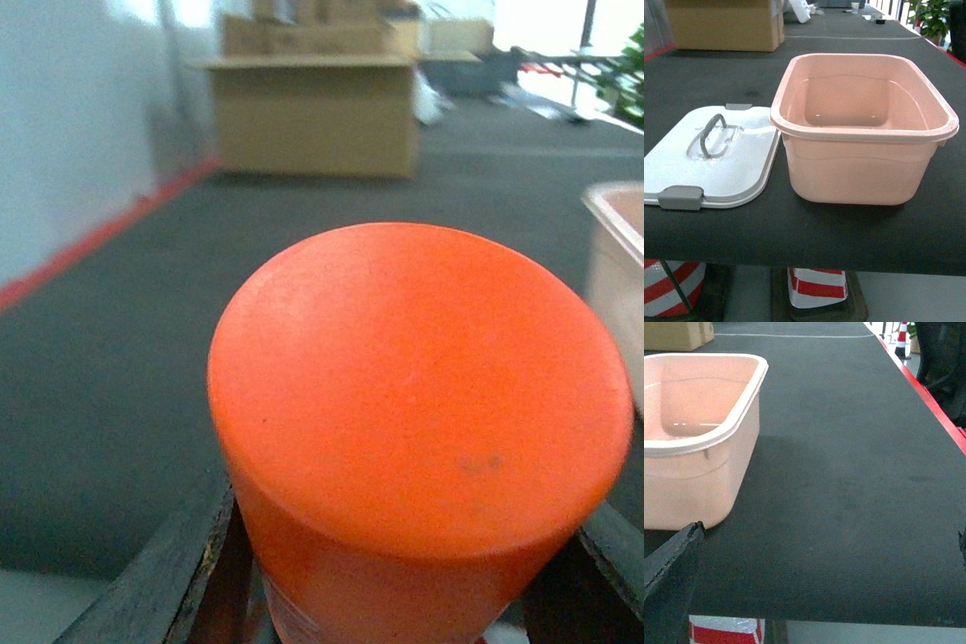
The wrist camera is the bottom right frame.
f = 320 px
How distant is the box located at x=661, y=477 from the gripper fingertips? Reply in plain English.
The distance separating the box located at x=661, y=477 from the fingertips is 28 cm.
